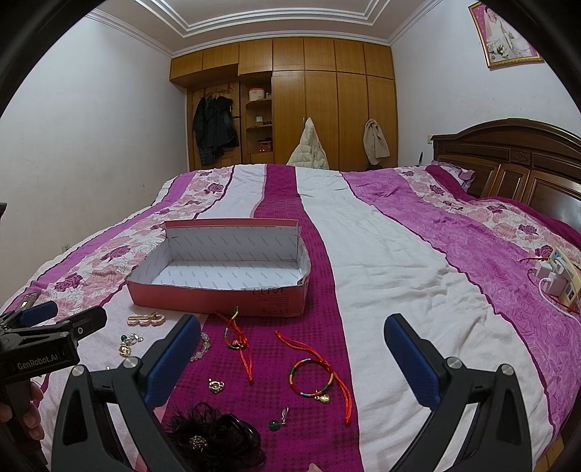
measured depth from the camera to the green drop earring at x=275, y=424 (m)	0.15
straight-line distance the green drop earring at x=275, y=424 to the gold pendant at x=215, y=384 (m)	0.07
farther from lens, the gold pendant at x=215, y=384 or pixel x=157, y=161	pixel x=157, y=161
